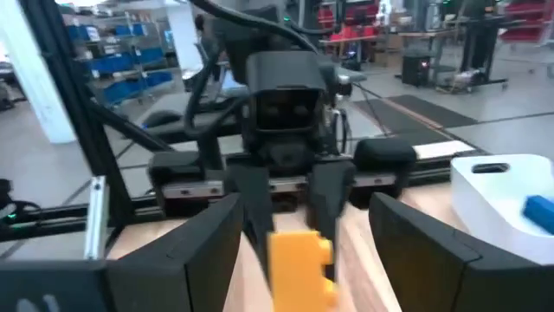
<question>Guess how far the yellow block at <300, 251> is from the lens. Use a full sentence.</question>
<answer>The yellow block at <300, 251> appears at a camera distance of 11.4 cm.</answer>
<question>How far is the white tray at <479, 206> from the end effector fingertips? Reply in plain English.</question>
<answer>Straight-line range from the fingertips to the white tray at <479, 206>: 38.0 cm.</answer>
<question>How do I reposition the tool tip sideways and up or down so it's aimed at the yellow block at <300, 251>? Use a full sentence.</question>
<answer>Depth aside, aligning with the yellow block at <300, 251> needs a move of 0.2 cm left and 2.0 cm down.</answer>
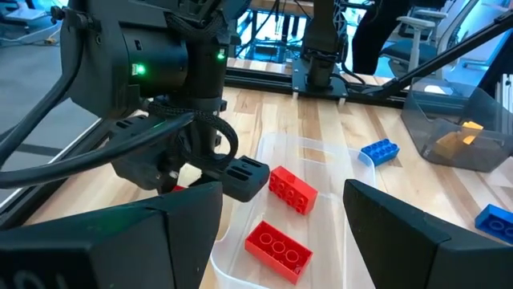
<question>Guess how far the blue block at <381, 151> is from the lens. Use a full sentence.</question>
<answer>The blue block at <381, 151> appears at a camera distance of 43.4 cm.</answer>
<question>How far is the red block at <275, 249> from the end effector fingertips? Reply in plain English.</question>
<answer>Straight-line range from the fingertips to the red block at <275, 249>: 18.7 cm.</answer>
